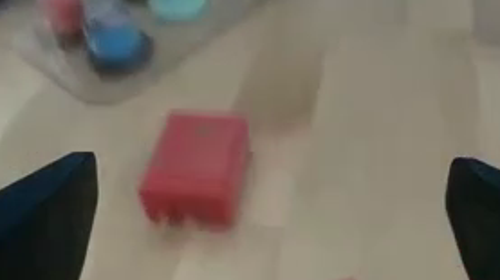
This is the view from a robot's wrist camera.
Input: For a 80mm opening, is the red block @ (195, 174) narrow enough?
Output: yes
